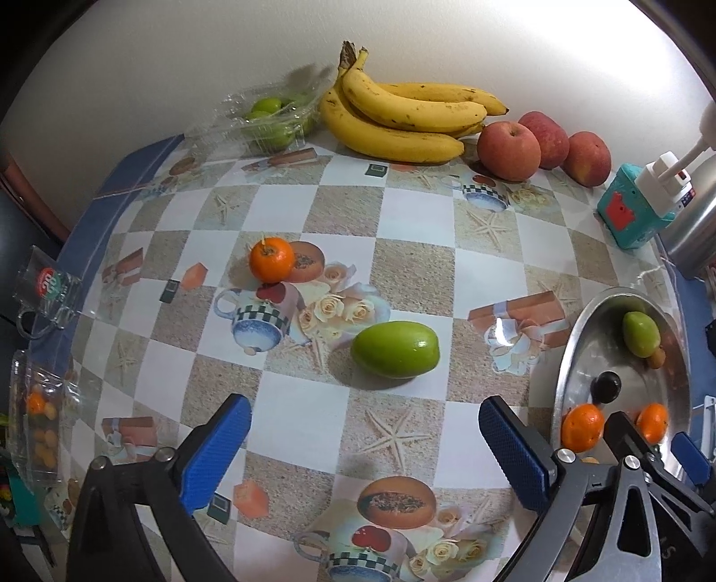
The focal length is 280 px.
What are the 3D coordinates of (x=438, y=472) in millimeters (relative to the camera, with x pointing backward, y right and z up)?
(-161, 51, -107)

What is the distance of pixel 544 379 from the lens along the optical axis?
17.7 cm

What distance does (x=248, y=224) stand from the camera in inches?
9.68

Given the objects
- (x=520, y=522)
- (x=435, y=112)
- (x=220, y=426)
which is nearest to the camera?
(x=220, y=426)

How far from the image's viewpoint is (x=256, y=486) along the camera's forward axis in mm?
161

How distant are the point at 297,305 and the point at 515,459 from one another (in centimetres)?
18.1

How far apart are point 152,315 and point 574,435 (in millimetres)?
379

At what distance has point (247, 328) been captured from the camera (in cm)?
20.7

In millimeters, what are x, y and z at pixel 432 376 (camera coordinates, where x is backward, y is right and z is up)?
(-186, 49, -43)

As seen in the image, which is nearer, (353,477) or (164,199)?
(353,477)

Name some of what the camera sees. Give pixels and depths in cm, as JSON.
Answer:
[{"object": "tangerine", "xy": [272, 260], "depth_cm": 19.7}, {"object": "green fruit", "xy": [395, 349], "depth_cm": 16.3}]

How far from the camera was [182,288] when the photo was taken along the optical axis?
0.225m

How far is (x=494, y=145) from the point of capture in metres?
0.222

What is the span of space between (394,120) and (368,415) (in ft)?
0.901

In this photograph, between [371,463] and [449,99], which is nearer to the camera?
[371,463]

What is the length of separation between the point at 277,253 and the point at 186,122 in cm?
45.2

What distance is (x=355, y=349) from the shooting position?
174 mm

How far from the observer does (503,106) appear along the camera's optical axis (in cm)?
22.9
